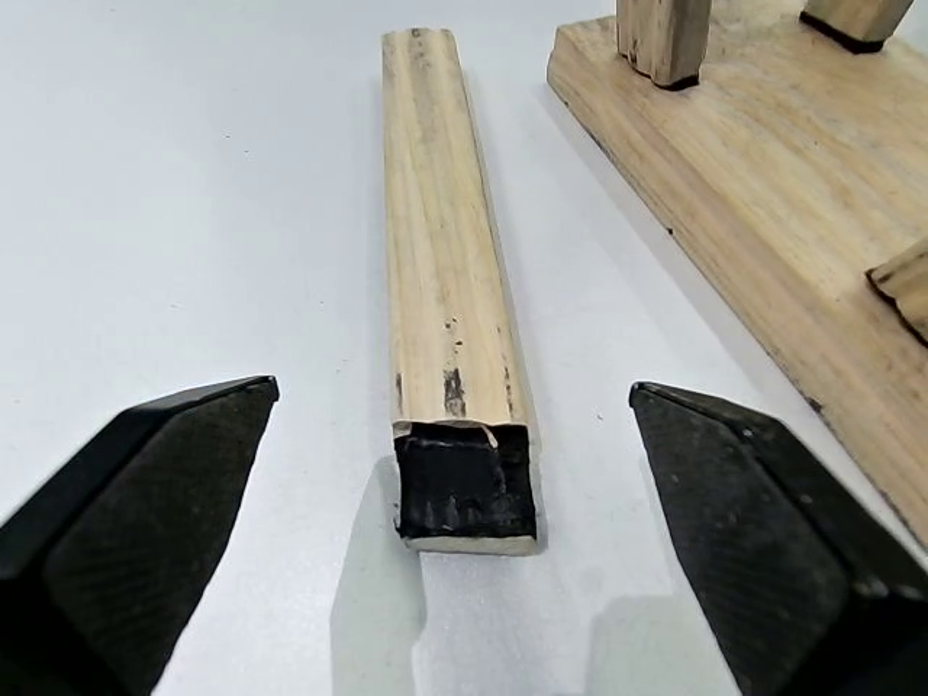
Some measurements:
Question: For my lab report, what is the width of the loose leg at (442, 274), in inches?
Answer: 1.4 in

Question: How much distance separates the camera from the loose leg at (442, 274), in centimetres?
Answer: 13.2 cm

